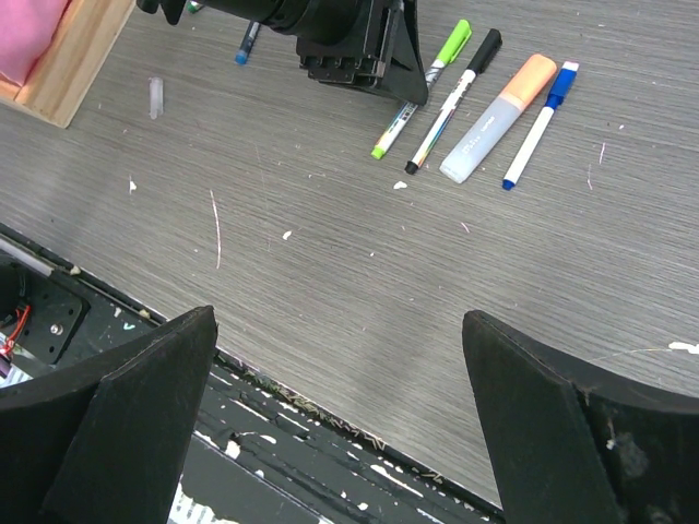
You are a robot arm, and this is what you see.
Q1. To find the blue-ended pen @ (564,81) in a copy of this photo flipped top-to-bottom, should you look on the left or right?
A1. right

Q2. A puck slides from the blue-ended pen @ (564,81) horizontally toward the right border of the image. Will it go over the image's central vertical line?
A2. no

